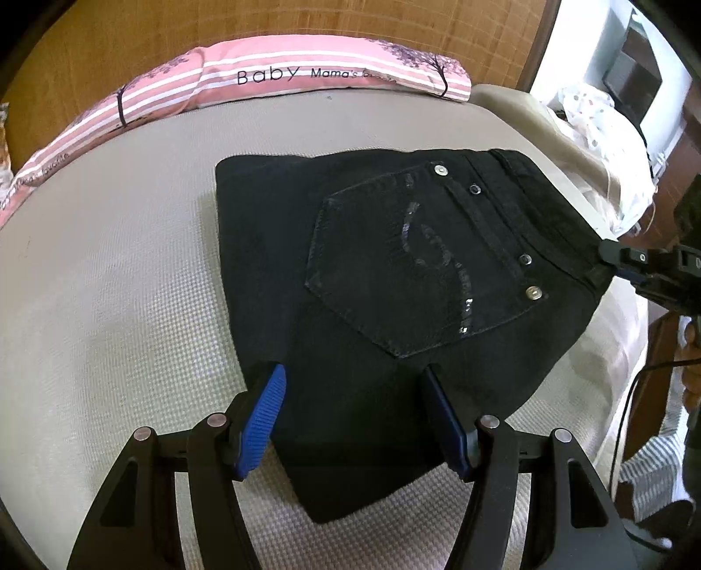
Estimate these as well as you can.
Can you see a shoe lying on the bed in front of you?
No, there is no shoe on the bed.

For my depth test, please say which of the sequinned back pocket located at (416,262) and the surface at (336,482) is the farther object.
the sequinned back pocket located at (416,262)

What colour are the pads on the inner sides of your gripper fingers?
Blue

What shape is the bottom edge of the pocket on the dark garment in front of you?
The bottom edge of the pocket comes to a point.

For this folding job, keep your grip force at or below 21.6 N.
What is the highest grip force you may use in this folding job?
The highest grip force you may use is 21.6 N.

